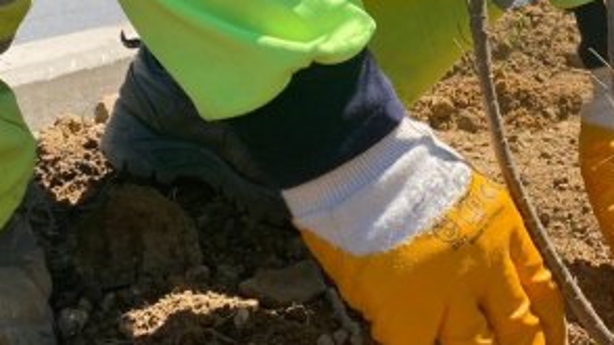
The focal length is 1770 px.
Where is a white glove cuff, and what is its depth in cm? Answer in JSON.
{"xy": [383, 193], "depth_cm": 114.8}
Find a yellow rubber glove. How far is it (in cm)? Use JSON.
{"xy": [439, 274], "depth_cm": 115.1}
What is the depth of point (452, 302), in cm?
116.1
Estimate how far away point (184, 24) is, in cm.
110.7
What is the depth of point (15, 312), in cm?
127.9
